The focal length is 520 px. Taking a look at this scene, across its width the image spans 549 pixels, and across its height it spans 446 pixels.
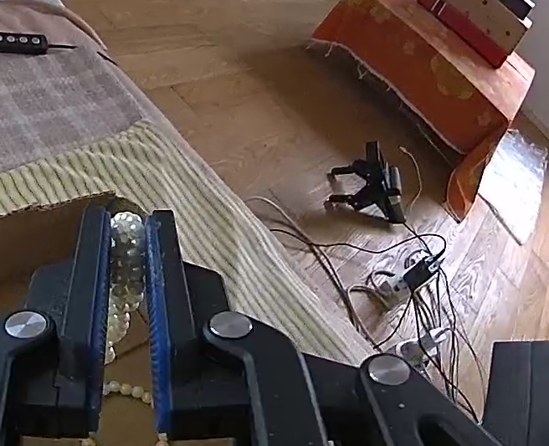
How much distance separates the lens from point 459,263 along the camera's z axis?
52.35 inches

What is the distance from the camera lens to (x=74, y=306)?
0.275 ft

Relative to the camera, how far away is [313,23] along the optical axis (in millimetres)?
1896

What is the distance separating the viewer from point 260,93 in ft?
4.381

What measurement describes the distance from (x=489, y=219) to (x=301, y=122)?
74.2 centimetres

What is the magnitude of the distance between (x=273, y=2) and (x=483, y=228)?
44.57 inches

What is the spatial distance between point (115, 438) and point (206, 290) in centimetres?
23.3

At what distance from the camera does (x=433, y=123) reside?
61.30 inches

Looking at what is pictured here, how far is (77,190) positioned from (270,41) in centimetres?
133.0

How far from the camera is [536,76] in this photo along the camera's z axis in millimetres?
2857

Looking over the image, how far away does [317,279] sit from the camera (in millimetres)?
992

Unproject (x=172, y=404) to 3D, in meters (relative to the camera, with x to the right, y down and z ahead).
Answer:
(-0.013, 0.028, 0.073)

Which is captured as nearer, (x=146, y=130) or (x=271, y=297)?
(x=271, y=297)

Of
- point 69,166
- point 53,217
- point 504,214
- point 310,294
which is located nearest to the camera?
point 53,217

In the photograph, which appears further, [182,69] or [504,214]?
[504,214]

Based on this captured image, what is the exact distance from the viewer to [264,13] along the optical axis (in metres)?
1.716

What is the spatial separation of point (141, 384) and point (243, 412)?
10.35 inches

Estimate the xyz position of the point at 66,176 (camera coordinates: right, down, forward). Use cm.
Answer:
(-16.3, -3.4, 38.3)

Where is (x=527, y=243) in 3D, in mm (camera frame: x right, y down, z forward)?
(897, 121, 1668)

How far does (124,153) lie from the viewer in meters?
0.432

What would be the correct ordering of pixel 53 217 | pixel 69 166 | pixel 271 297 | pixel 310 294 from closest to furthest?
pixel 53 217
pixel 69 166
pixel 271 297
pixel 310 294

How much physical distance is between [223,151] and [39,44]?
64.4cm

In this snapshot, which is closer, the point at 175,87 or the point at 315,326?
the point at 315,326
